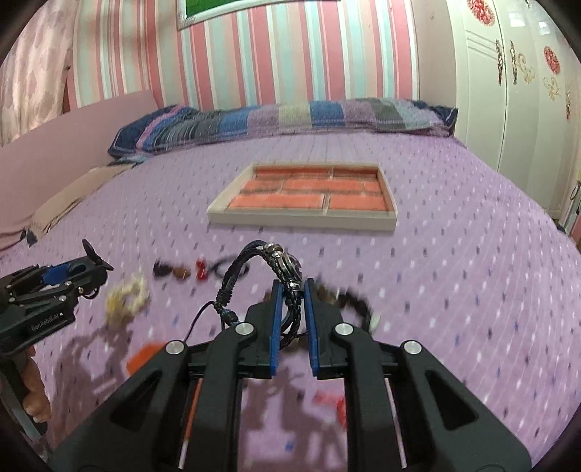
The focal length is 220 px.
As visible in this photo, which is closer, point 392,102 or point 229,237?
point 229,237

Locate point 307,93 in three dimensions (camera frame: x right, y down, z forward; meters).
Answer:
(0.130, -1.030, 1.452)

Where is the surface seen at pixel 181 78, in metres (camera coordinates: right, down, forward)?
(-0.948, -1.331, 1.453)

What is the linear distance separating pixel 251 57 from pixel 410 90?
1.24m

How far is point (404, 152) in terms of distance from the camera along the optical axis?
68.6cm

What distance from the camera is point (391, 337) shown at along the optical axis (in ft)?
0.62

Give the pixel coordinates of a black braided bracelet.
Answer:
(254, 269)

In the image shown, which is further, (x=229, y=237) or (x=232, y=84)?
(x=232, y=84)

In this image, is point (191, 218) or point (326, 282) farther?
point (191, 218)

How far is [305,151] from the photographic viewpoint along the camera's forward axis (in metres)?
0.76

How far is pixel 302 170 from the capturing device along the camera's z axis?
1.817ft

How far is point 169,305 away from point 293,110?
1071 millimetres

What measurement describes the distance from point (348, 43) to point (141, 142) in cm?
161.9

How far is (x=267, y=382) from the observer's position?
0.559 ft

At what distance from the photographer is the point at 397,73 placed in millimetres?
1217

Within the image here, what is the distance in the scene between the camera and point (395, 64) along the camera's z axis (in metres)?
1.17

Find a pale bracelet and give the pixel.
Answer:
(125,296)

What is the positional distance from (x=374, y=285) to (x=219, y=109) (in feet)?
6.10

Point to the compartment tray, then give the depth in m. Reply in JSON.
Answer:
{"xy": [305, 220], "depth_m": 0.356}

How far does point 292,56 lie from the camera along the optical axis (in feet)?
4.23
